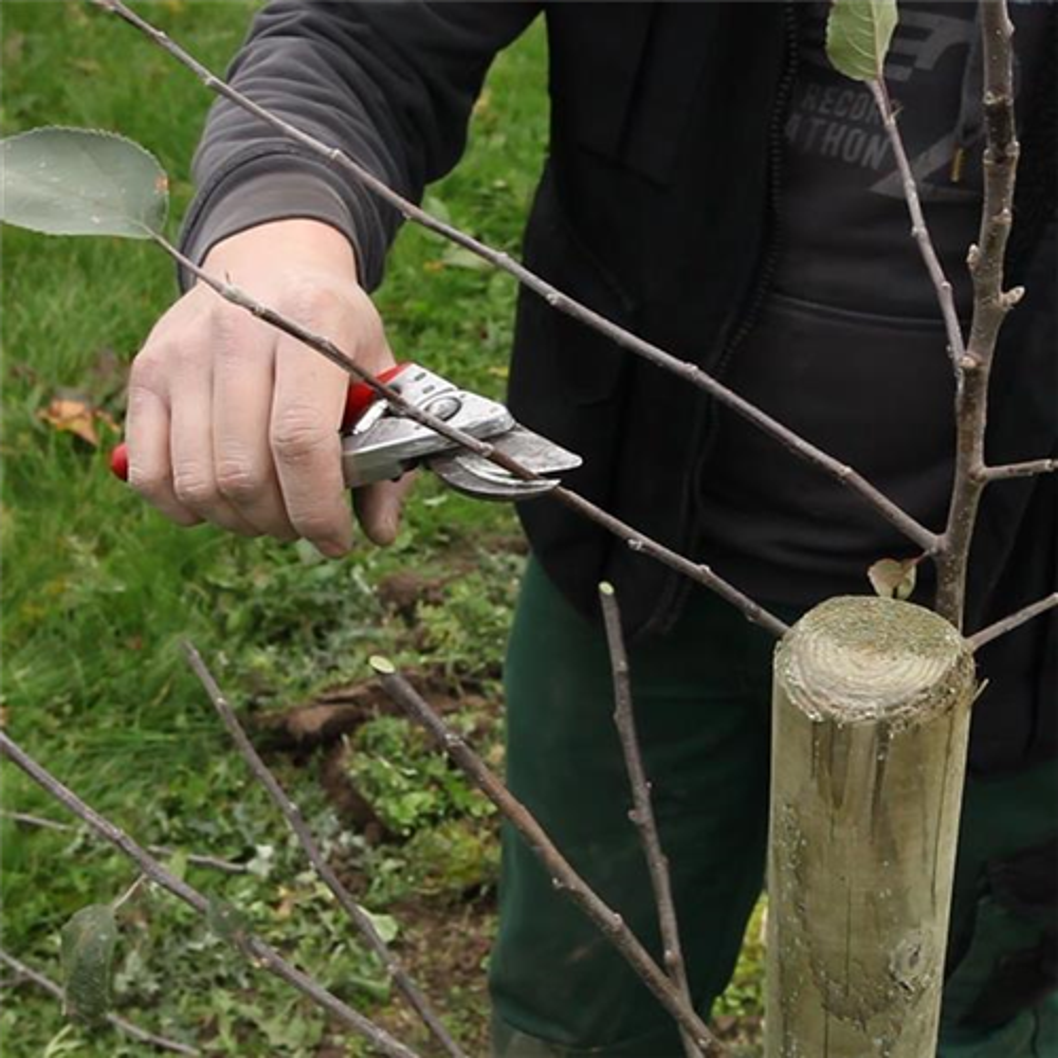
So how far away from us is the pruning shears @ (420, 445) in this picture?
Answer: Estimated at 1288 mm.
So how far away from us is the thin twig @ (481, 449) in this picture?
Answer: Estimated at 1152 mm.
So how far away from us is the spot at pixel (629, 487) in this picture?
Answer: Estimated at 1740 mm.
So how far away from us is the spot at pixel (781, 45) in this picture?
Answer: Estimated at 1558 mm.
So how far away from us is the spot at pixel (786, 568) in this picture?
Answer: Estimated at 1723 mm.
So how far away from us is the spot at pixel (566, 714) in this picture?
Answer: Estimated at 1892 mm.
